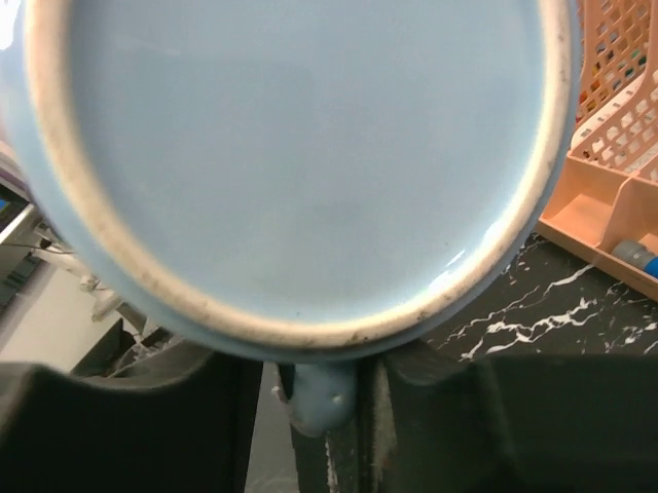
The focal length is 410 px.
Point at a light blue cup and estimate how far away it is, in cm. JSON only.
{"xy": [298, 179], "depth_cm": 7.1}
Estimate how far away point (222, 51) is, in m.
0.06
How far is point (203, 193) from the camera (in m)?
0.07
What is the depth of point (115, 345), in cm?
145.2
